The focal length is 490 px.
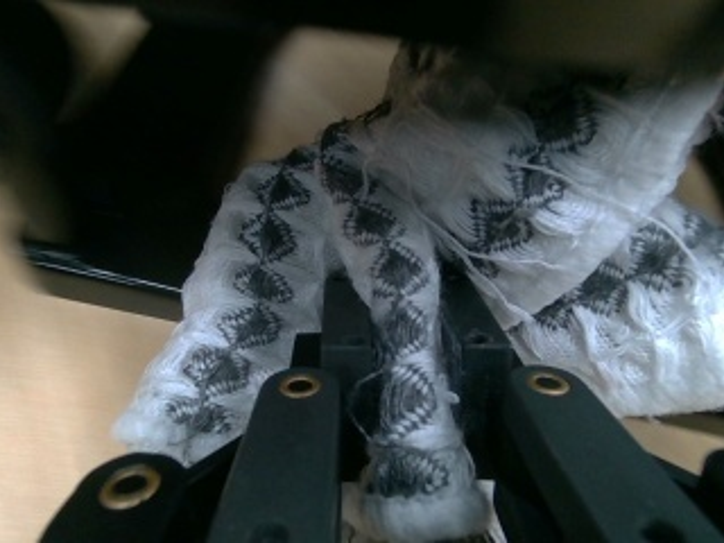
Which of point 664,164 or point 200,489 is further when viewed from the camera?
point 664,164

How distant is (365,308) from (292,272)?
1.7 cm

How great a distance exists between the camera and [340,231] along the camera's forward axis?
9.0 centimetres

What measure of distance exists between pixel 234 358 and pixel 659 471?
0.210ft

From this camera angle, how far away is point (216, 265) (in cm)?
9.1

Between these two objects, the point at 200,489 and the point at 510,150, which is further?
the point at 510,150

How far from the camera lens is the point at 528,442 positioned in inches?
2.48

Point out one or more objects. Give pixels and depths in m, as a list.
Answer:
- patterned cloth (507, 227): 0.090 m

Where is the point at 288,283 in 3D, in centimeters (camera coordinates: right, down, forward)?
(-1.4, 0.2, 9.2)

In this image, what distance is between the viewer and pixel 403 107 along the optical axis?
0.09m

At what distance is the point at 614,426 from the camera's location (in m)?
0.06

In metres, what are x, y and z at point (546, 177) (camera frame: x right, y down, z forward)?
(0.033, -0.017, 0.088)

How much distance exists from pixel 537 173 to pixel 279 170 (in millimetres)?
49

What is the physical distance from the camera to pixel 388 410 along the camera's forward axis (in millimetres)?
76

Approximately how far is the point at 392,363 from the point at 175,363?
37 millimetres

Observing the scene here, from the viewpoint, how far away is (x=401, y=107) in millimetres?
93

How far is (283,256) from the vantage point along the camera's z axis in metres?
0.09

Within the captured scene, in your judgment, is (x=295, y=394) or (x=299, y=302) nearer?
(x=295, y=394)
